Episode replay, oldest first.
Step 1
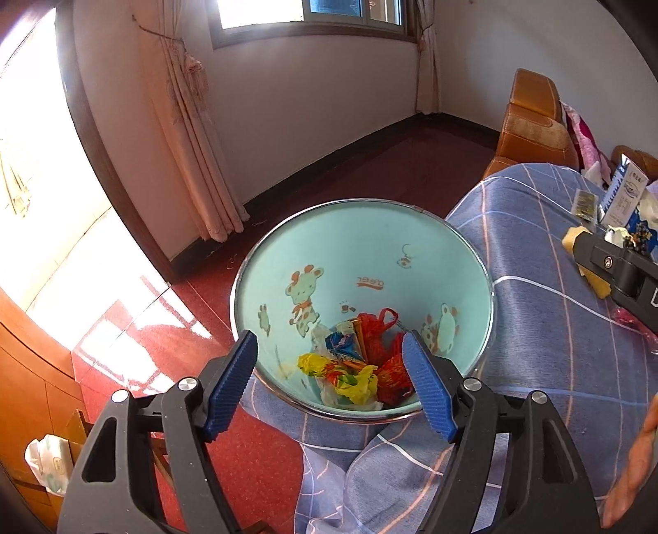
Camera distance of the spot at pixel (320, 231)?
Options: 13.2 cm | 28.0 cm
28.0 cm
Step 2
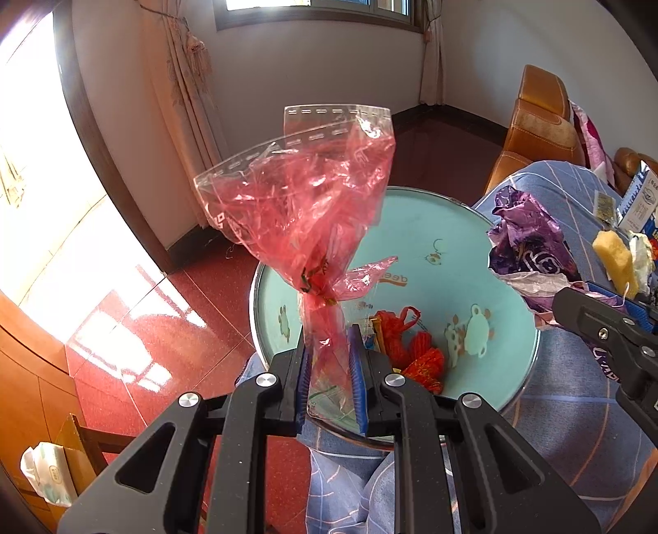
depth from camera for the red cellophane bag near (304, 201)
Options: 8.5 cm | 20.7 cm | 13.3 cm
8.5 cm
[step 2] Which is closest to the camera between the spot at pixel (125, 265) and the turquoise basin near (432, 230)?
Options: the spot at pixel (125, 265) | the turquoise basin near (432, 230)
the turquoise basin near (432, 230)
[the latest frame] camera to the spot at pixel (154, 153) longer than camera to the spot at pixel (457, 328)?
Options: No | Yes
Yes
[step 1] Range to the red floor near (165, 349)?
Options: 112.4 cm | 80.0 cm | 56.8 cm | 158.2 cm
80.0 cm
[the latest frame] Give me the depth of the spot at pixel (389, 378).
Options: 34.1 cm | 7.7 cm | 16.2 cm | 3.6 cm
7.7 cm
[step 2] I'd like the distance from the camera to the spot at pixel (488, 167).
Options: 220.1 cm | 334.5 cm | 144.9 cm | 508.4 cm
144.9 cm
